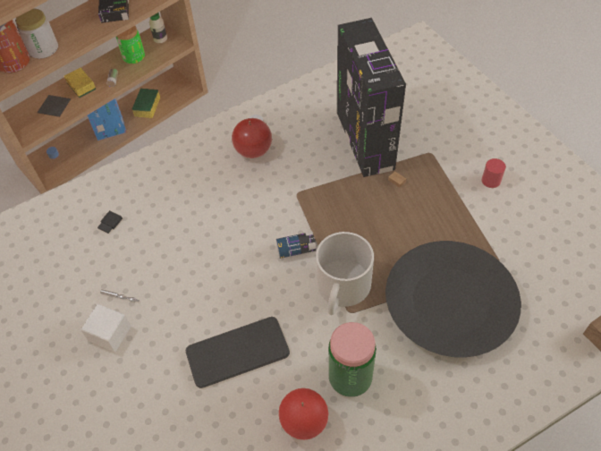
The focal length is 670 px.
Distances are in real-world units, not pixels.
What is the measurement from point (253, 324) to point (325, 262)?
0.505 ft

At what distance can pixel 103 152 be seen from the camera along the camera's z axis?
6.732 feet

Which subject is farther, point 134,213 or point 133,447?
point 134,213

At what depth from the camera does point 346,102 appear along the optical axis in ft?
3.878

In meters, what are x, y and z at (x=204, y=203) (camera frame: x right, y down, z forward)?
(-0.169, -0.039, 1.173)

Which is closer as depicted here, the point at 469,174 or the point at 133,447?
the point at 133,447

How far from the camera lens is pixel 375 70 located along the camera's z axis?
1048 millimetres

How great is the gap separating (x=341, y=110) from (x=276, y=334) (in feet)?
1.479

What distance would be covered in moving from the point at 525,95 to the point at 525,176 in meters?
1.064

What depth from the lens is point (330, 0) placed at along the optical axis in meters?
2.455

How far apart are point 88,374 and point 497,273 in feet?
2.118

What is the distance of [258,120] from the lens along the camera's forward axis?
1197mm

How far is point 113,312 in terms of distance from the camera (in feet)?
3.305

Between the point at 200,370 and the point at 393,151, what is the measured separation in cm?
48.7

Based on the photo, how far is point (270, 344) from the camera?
100.6cm

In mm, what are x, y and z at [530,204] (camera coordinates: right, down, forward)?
(386, -35, 1147)

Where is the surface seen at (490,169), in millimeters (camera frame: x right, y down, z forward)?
(318, -94, 1141)

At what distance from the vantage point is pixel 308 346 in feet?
3.320

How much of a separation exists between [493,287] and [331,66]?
57.0 cm

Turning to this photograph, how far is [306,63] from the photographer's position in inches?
89.25
